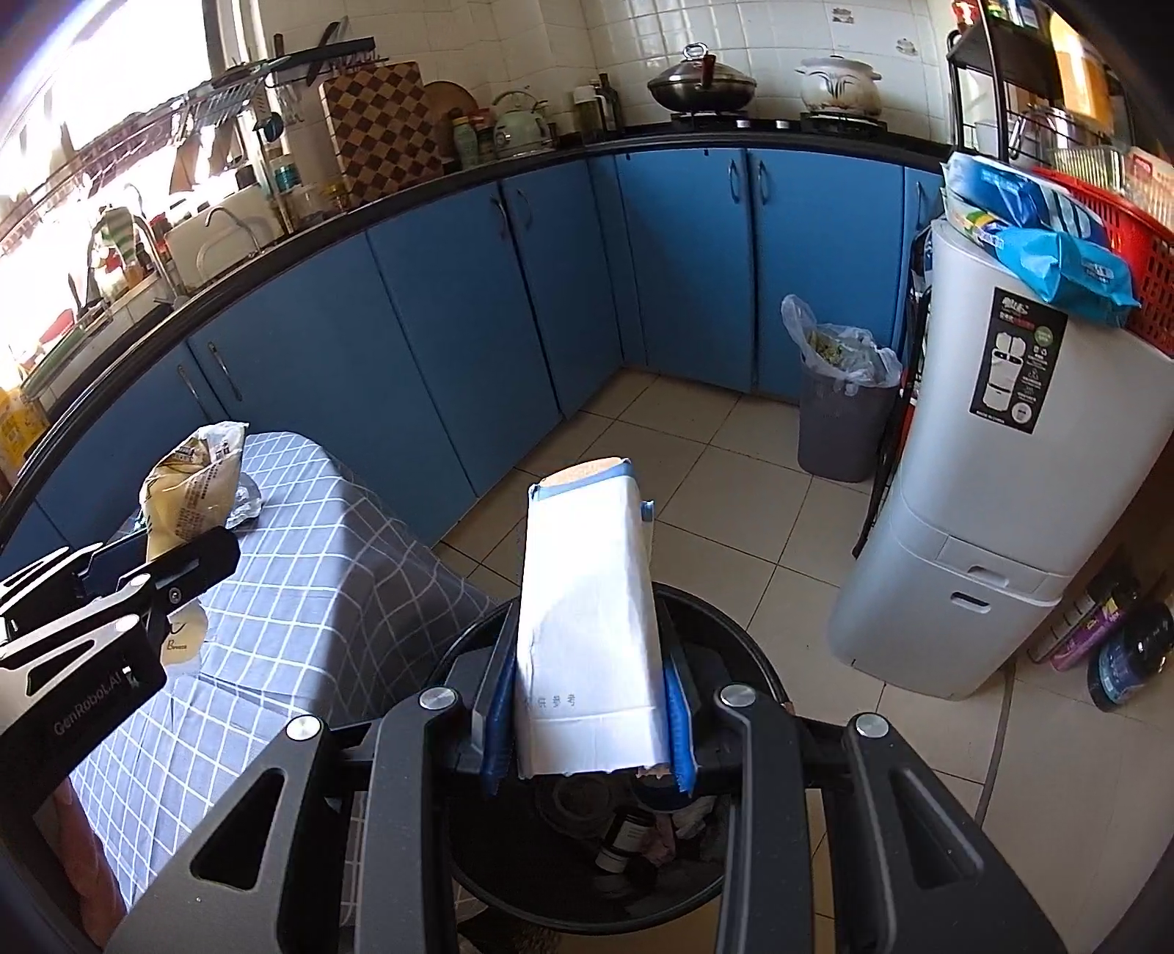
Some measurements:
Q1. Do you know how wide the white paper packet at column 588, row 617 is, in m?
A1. 0.031 metres

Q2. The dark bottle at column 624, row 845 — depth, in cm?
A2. 31.8 centimetres

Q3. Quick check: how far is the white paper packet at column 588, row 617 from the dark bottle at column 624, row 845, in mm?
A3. 363 millimetres

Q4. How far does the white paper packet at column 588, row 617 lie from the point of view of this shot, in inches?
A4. 3.8 inches

